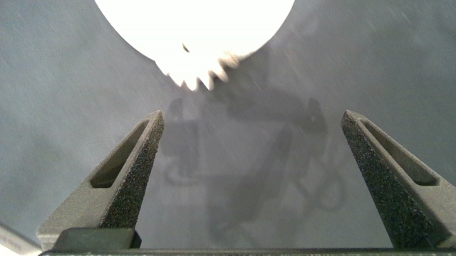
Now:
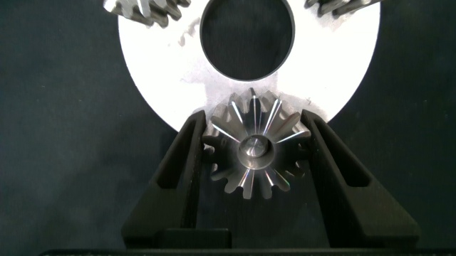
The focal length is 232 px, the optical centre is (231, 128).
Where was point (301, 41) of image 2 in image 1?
out of view
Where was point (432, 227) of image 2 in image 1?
hidden
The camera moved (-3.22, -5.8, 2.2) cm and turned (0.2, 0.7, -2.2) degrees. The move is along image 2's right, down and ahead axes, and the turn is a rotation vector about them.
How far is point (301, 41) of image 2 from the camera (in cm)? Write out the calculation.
In image 1: out of view, so can't triangulate
Depth ≈ 12.1 cm
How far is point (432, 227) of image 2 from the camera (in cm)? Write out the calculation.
In image 1: hidden, so can't triangulate
Depth ≈ 16.1 cm
